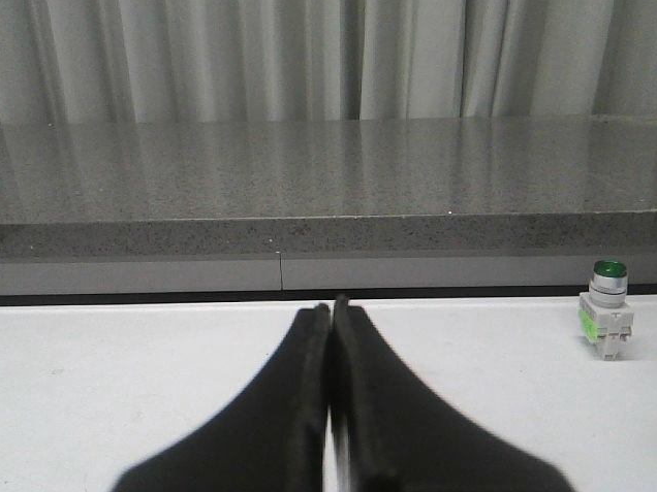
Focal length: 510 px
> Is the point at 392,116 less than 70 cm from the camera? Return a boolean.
false
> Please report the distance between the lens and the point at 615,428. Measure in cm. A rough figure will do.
37 cm
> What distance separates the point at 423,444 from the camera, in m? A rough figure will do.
0.07 m
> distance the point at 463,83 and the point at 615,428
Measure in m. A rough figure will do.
0.84 m
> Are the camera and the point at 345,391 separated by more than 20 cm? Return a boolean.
false
